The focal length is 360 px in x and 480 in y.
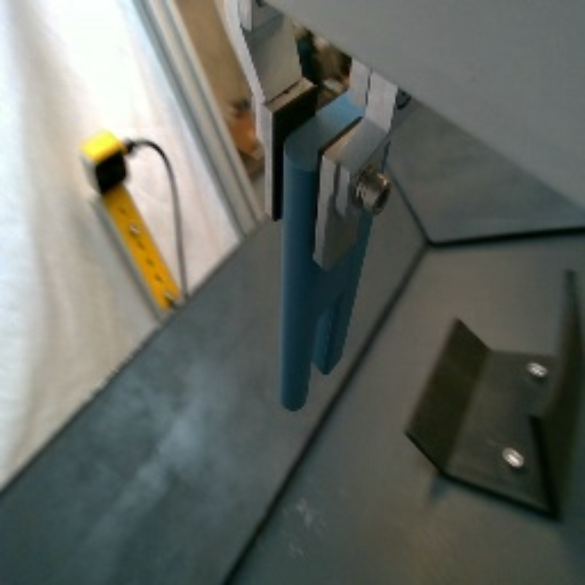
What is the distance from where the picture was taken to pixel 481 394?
0.329 meters

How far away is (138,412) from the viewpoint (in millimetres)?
386

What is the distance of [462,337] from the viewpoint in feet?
1.166

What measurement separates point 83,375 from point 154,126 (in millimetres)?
280

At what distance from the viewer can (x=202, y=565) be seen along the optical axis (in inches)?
13.03

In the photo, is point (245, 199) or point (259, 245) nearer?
point (259, 245)

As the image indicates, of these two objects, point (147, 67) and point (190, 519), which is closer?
point (190, 519)

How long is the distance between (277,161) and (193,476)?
0.310m

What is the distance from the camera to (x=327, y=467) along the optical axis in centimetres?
37.1

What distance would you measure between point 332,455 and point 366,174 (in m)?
0.313

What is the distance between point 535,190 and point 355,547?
397 mm

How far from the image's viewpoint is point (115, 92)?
49.2 cm

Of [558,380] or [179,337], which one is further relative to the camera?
[179,337]

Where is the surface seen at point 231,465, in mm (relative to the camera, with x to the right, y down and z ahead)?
(-57, 134, 375)

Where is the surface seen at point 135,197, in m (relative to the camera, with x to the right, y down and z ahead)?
(-0.214, -0.104, 0.508)

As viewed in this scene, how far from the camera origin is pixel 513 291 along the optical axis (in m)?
0.406

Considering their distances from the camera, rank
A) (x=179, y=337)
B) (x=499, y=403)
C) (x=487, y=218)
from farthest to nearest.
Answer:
(x=487, y=218)
(x=179, y=337)
(x=499, y=403)

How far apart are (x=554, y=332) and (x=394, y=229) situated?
0.264 m

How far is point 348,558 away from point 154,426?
0.220 meters

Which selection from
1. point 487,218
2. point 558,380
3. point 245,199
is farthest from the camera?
point 245,199

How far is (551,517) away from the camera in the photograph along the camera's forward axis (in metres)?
0.242

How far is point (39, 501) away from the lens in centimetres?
33.7

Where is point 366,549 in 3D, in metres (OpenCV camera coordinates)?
(0.067, 0.158, 0.293)
